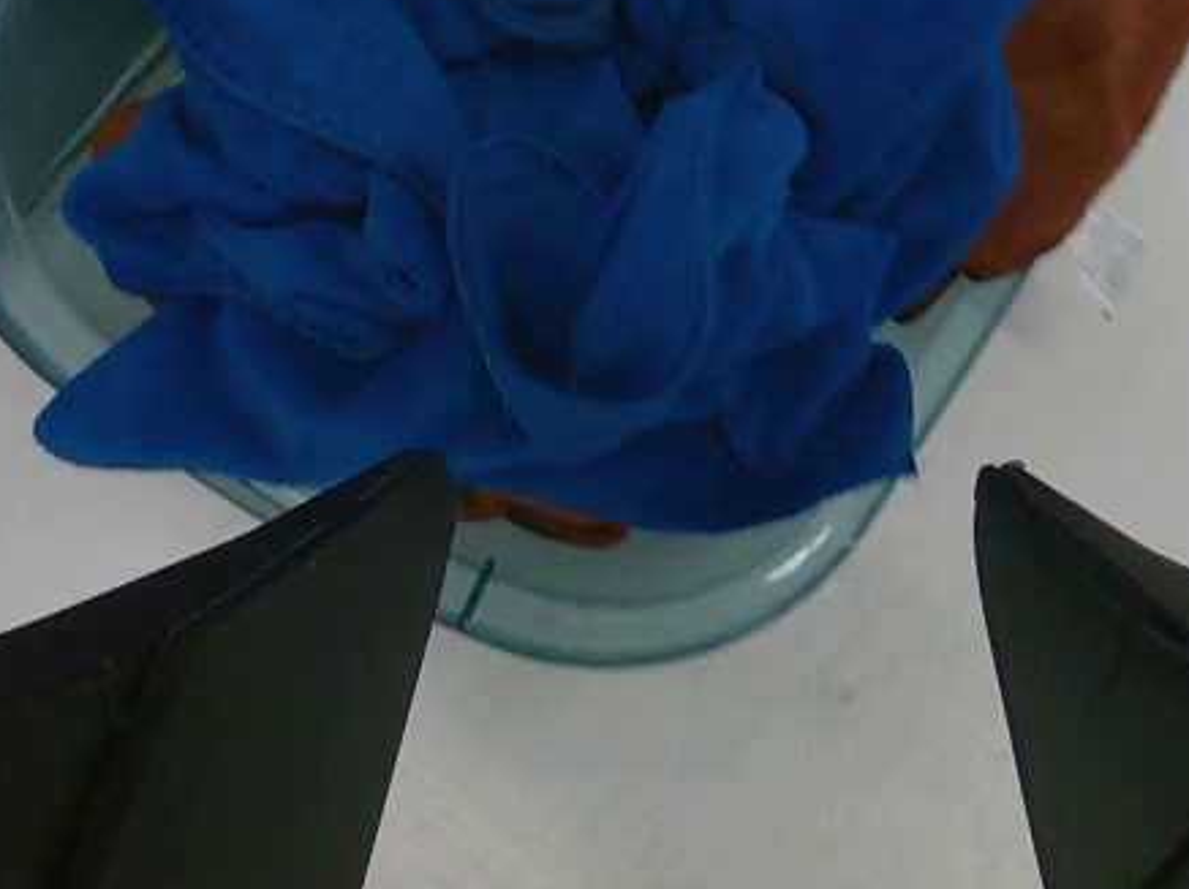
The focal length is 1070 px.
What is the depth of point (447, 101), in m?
0.231
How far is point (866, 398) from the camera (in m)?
0.275
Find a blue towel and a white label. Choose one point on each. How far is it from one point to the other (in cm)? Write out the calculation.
Blue towel: pixel (591, 104), depth ≈ 24.6 cm
White label: pixel (1106, 246), depth ≈ 39.4 cm
Offset across the image ≈ 16.9 cm
Depth offset = 39.4 − 24.6 = 14.8 cm
Straight-line distance = √(offset across the image² + depth offset²) = √(16.9² + 14.8²) = 22.5 cm
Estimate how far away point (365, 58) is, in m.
0.225
